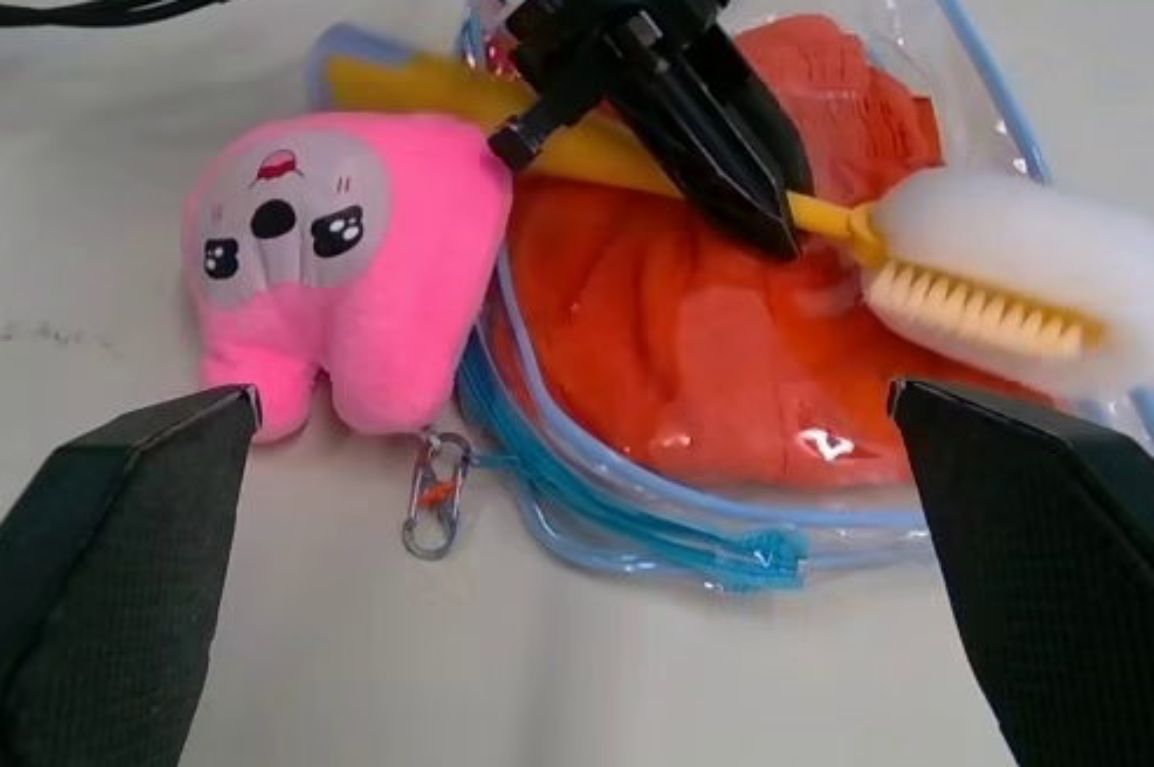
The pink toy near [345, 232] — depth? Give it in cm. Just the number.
22.9
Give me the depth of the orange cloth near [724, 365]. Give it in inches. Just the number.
9.8
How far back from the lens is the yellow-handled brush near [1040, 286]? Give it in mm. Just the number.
232
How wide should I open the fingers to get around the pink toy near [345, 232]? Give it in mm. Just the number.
82
